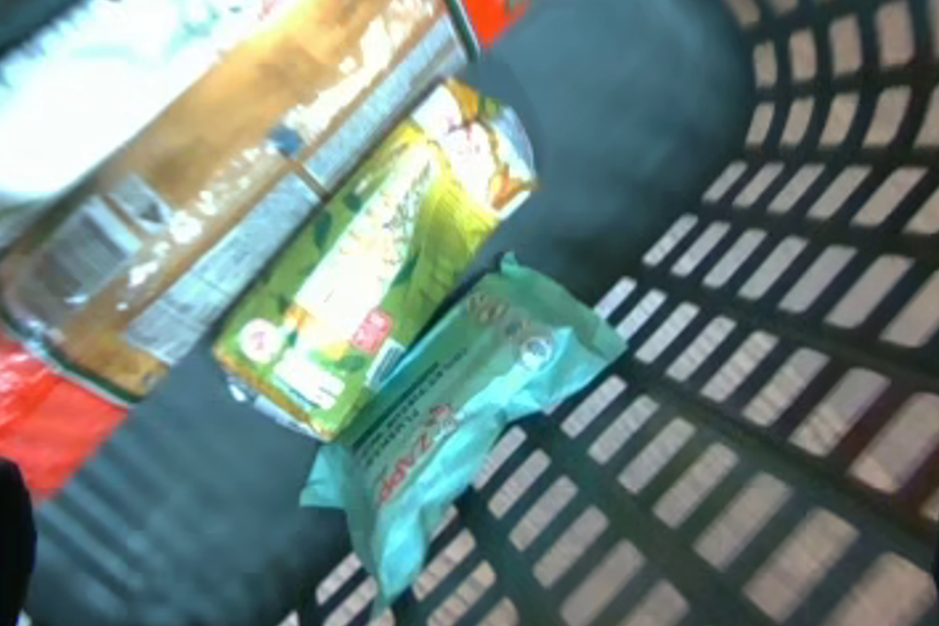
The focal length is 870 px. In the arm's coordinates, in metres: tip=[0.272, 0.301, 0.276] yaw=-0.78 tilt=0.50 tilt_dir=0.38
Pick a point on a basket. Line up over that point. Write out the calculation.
Basket: pixel (905, 57)
Spot straight below the gripper: (334, 298)
Gap right in the picture ~ 0.189 m
Gap up in the picture ~ 0.087 m
Picture right, in the arm's axes = (cos(yaw), sin(yaw)) = (cos(-0.78), sin(-0.78)) = (0.711, -0.703)
Picture up, in the arm's axes = (-sin(yaw), cos(yaw)) = (0.703, 0.711)
Move = gap right * picture right + gap up * picture up = 0.189 * (0.711, -0.703) + 0.087 * (0.703, 0.711) = (0.196, -0.071) m
Target = tip + move = (0.272, 0.301) + (0.196, -0.071) = (0.468, 0.230) m
Distance to move = sqrt(0.196**2 + (-0.071)**2) = 0.208 m
Lined up before moving (within 0.02 m)? 0.208 >= 0.02, so no
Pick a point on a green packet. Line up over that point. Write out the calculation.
Green packet: pixel (523, 346)
Spot straight below the gripper: (334, 298)
Gap right in the picture ~ 0.066 m
Gap up in the picture ~ -0.015 m
Picture right, in the arm's axes = (cos(yaw), sin(yaw)) = (cos(-0.78), sin(-0.78)) = (0.711, -0.703)
Picture up, in the arm's axes = (-sin(yaw), cos(yaw)) = (0.703, 0.711)
Move = gap right * picture right + gap up * picture up = 0.066 * (0.711, -0.703) + (-0.015) * (0.703, 0.711) = (0.036, -0.057) m
Target = tip + move = (0.272, 0.301) + (0.036, -0.057) = (0.308, 0.244) m
Distance to move = sqrt(0.036**2 + (-0.057)**2) = 0.067 m
Lined up before moving (within 0.02 m)? 0.067 >= 0.02, so no
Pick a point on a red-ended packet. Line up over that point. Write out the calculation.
Red-ended packet: pixel (9, 375)
Spot straight below the gripper: (334, 298)
Gap right in the picture ~ -0.106 m
Gap up in the picture ~ -0.023 m
Picture right, in the arm's axes = (cos(yaw), sin(yaw)) = (cos(-0.78), sin(-0.78)) = (0.711, -0.703)
Picture up, in the arm's axes = (-sin(yaw), cos(yaw)) = (0.703, 0.711)
Move = gap right * picture right + gap up * picture up = -0.106 * (0.711, -0.703) + (-0.023) * (0.703, 0.711) = (-0.092, 0.058) m
Target = tip + move = (0.272, 0.301) + (-0.092, 0.058) = (0.180, 0.359) m
Distance to move = sqrt((-0.092)**2 + 0.058**2) = 0.109 m
Lined up before moving (within 0.02 m)? 0.109 >= 0.02, so no
